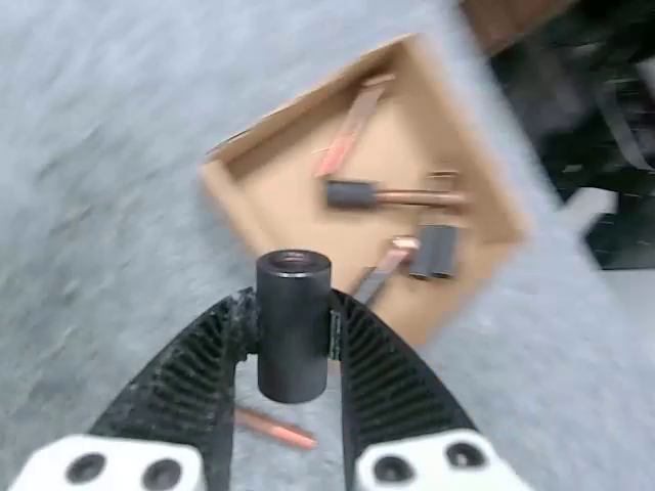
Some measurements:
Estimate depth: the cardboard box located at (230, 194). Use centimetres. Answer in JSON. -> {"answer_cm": 25.0}
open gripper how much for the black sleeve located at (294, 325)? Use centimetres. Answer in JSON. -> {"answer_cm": 2.0}
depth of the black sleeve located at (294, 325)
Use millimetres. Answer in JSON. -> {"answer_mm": 122}
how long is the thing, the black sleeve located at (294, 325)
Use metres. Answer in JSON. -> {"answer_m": 0.043}
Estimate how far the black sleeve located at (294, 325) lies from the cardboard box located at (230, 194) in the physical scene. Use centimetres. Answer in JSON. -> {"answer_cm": 14.2}
